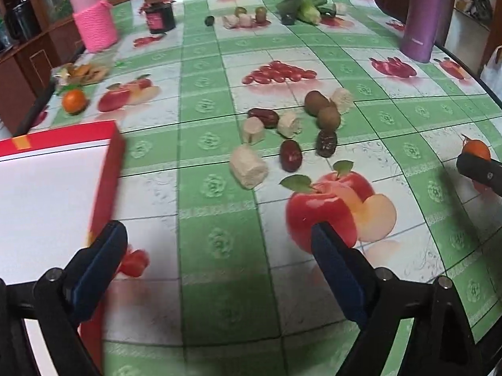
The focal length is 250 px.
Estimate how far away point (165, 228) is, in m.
0.170
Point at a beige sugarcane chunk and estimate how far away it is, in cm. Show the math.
Pixel: (249, 167)
Endpoints: (232, 152), (261, 181)
Apparent span = √((261 - 232)² + (181 - 152)²) = 41 px
Real span ≈ 3.1 cm
Depth = focal length · real span / apparent span = 250 · 3.1 / 41 = 18.9 cm
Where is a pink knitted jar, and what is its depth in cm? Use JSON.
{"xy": [96, 25], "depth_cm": 39.7}
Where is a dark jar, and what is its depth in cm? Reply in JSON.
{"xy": [160, 18], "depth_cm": 42.2}
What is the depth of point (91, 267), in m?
0.071
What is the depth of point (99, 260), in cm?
7.7
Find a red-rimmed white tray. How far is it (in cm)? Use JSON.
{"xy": [24, 202], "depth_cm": 18.7}
